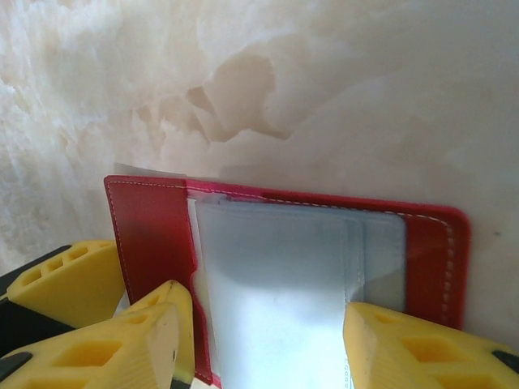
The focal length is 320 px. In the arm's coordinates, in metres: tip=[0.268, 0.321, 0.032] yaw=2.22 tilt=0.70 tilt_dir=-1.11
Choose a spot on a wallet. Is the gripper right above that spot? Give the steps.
Wallet: pixel (272, 262)
Spot straight below the gripper: (289, 295)
Gap right in the picture ~ -0.007 m
Gap up in the picture ~ 0.010 m
Picture right, in the arm's axes = (cos(yaw), sin(yaw)) = (cos(2.22), sin(2.22)) = (-0.605, 0.797)
Picture up, in the arm's axes = (-sin(yaw), cos(yaw)) = (-0.797, -0.605)
Move = gap right * picture right + gap up * picture up = -0.007 * (-0.605, 0.797) + 0.010 * (-0.797, -0.605) = (-0.004, -0.012) m
New position = tip + move = (0.268, 0.321) + (-0.004, -0.012) = (0.264, 0.309) m
Distance to move = sqrt((-0.004)**2 + (-0.012)**2) = 0.013 m
Lined up (within 0.02 m)? 0.013 < 0.02, so yes
